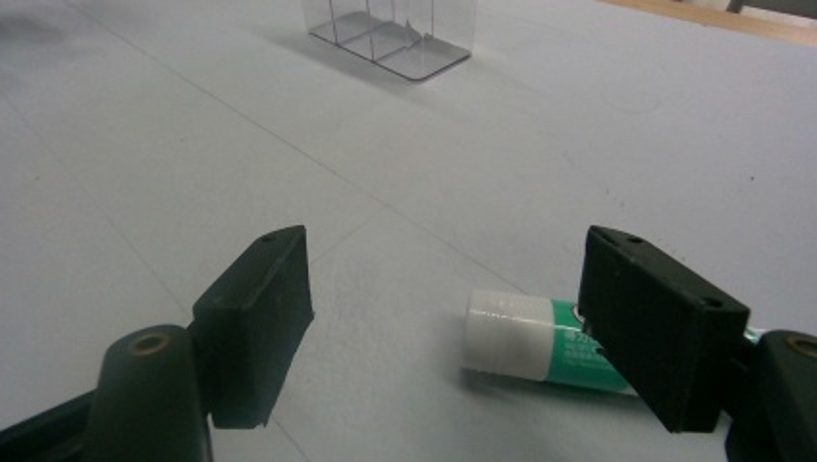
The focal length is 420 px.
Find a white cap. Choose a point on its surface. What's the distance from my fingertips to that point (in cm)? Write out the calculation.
Where the fingertips would meet: pixel (440, 254), depth ≈ 11.2 cm
White cap: pixel (509, 322), depth ≈ 13.2 cm
Ahead = object depth - fingertip depth = 13.2 - 11.2 = 2.0 cm
Right of the fingertips ≈ 2.3 cm
Down from the fingertips ≈ 2.3 cm
Distance = √(ahead² + right² + down²) = √(2.0² + 2.3² + 2.3²) = 3.8 cm
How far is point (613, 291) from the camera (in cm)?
8.6
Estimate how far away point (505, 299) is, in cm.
13.9
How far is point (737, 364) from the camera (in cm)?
6.6
